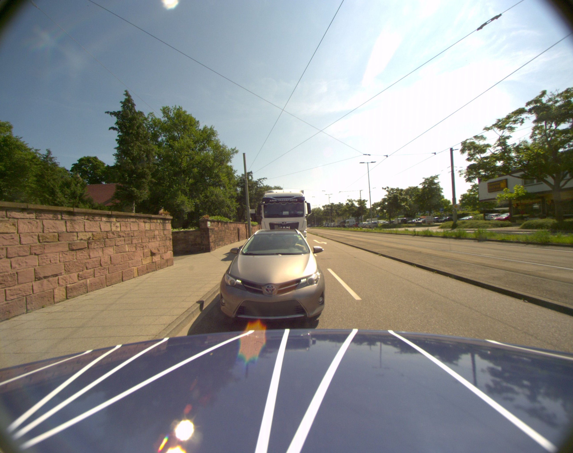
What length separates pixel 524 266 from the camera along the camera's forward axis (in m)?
6.20

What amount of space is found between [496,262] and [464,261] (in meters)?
0.85

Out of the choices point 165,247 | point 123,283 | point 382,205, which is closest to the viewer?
point 123,283

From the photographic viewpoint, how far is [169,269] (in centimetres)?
791

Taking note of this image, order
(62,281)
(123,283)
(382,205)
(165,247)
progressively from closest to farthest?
(62,281)
(123,283)
(165,247)
(382,205)

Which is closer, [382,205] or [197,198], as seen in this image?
[197,198]

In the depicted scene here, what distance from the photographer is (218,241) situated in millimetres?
14441

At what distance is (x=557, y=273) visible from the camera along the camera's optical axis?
5.29m

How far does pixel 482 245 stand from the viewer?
10.9 meters

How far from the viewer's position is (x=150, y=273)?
677 centimetres

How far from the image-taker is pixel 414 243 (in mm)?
13407

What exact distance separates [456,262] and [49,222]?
11.6 metres

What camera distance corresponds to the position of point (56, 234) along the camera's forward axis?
4114mm

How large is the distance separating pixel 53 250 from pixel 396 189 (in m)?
48.6

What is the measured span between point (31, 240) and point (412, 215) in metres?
90.8

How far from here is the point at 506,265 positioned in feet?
21.5

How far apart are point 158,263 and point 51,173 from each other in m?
31.6

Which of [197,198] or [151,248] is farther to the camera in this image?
[197,198]

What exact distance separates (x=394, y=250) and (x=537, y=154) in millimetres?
17549

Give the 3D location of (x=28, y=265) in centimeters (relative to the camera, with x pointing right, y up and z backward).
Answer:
(-469, -66, -364)

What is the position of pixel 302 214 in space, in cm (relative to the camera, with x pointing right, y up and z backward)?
(79, 75, -1050)

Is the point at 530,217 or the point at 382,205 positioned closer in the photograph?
the point at 530,217

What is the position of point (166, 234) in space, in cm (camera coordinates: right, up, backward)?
(-468, -23, -774)
